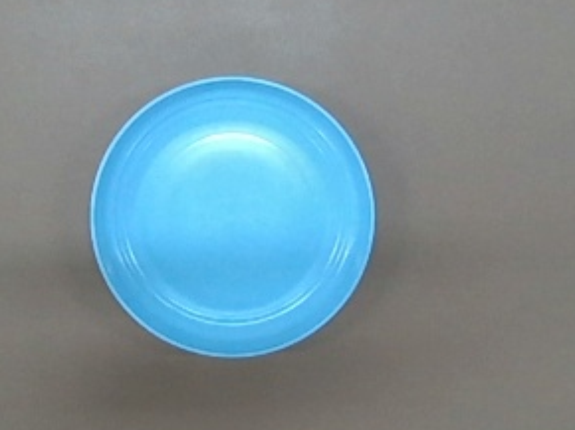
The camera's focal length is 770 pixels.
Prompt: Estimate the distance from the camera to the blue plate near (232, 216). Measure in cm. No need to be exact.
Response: 55 cm

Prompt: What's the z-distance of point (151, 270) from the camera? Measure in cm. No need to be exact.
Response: 55 cm

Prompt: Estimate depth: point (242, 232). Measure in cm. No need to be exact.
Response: 55 cm

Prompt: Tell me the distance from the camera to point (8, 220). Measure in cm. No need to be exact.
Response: 54 cm

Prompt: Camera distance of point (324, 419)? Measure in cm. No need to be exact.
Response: 59 cm

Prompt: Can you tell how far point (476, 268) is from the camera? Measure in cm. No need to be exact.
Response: 58 cm

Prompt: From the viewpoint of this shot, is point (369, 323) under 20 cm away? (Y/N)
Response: N

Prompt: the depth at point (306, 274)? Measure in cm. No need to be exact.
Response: 56 cm

